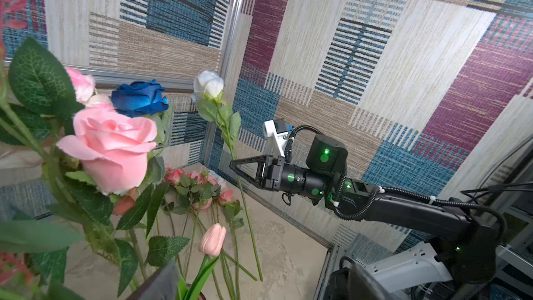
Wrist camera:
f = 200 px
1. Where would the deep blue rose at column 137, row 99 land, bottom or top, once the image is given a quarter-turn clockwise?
top
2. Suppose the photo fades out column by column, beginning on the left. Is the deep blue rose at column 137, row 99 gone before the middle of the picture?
yes
